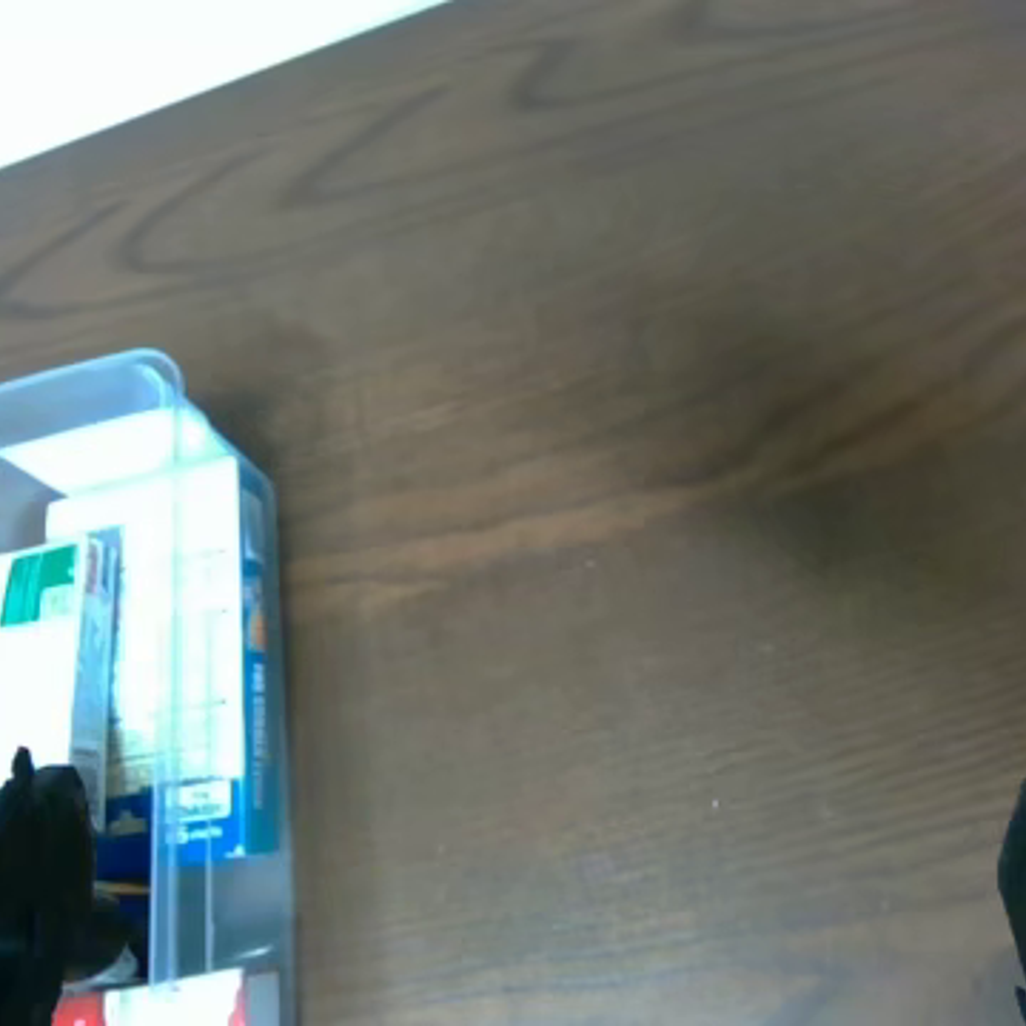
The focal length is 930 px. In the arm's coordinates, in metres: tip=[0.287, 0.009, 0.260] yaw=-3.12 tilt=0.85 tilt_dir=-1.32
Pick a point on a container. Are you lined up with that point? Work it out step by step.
Container: pixel (86, 428)
Going straight down, the gripper lands at: (731, 882)
Gap right in the image ≈ -0.253 m
Gap up in the image ≈ 0.177 m
Image right, in the arm's axes = (cos(yaw), sin(yaw)) = (cos(-3.12), sin(-3.12)) = (-1.000, -0.022)
Image up, in the arm's axes = (-sin(yaw), cos(yaw)) = (0.022, -1.000)
Move = gap right × image right + gap up × image up = -0.253 × (-1.000, -0.022) + 0.177 × (0.022, -1.000) = (0.257, -0.171) m
Goal = tip + move = (0.287, 0.009) + (0.257, -0.171) = (0.544, -0.162) m
Length of the move = √(0.257² + (-0.171)²) = 0.309 m
Lined up (within 0.02 m)? 0.309 ≥ 0.02, so no
